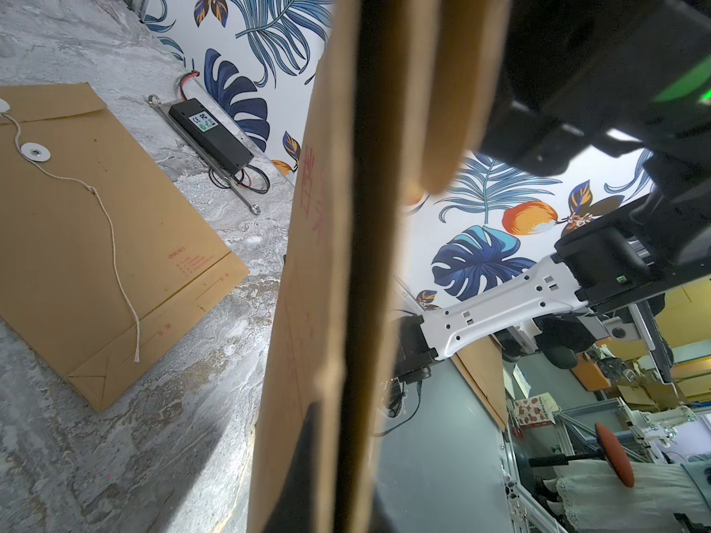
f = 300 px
Q1. How far from the camera would you say the wrench at (x=206, y=156) is? Answer in a sentence.
A1. In this image, the depth of the wrench at (x=206, y=156) is roughly 49.8 centimetres.

Q2. Is it more than 20 centimetres from the camera to point (x=72, y=288)? (yes/no)
A2. yes

Q3. In terms of distance from the camera, does point (x=233, y=429) exceed point (x=297, y=78)? (yes/no)
A3. no

Q4. How far is point (x=297, y=78) away from the wrench at (x=206, y=156)? Answer in a sentence.
A4. Point (x=297, y=78) and the wrench at (x=206, y=156) are 25.6 centimetres apart.

Q5. Tell me if point (x=306, y=449) is farther away than point (x=560, y=192). (yes/no)
A5. no

Q6. At what distance from the camera does point (x=160, y=123) appear? Answer in a sentence.
A6. Point (x=160, y=123) has a depth from the camera of 45.5 centimetres.

